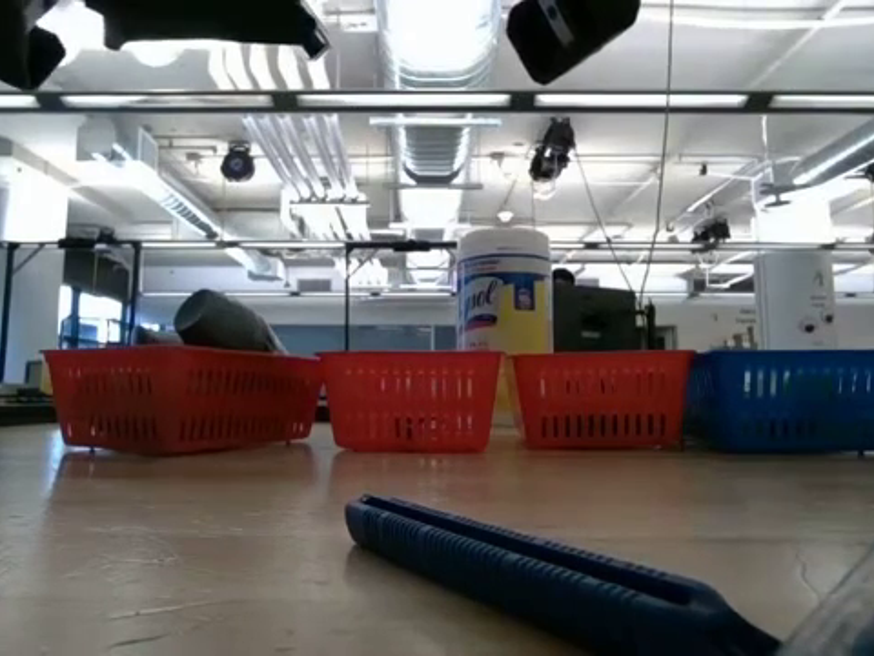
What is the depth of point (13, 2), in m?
0.18
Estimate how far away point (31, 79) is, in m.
0.20
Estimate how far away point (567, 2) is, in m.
0.25
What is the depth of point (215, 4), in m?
0.23
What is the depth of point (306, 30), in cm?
24.3
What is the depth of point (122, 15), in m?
0.23
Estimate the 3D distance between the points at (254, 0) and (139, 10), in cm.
4.4
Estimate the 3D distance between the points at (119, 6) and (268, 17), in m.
0.05
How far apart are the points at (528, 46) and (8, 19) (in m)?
0.21
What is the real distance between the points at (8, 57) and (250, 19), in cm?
8.7
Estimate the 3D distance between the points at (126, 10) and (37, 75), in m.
0.05
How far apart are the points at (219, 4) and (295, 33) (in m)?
0.03
